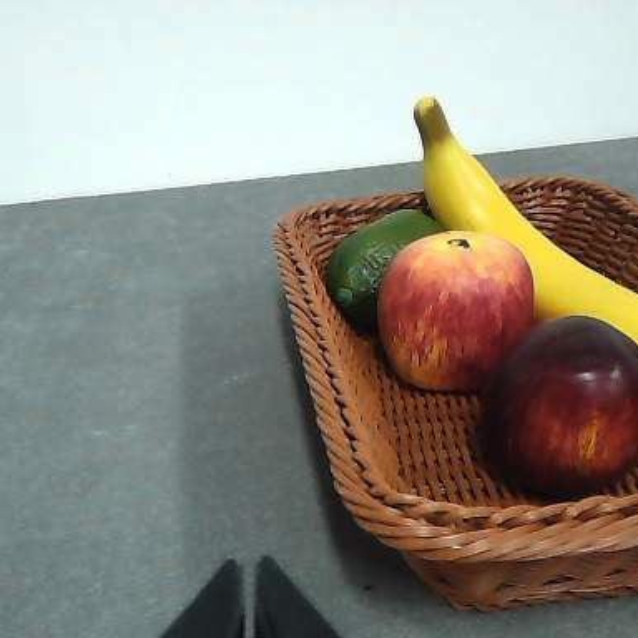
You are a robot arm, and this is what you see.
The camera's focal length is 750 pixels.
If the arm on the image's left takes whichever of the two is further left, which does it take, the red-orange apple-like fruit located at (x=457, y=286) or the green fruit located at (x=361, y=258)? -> The green fruit.
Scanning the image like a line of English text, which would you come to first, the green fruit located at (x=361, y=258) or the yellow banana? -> The green fruit.
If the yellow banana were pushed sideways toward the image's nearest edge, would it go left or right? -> Right.
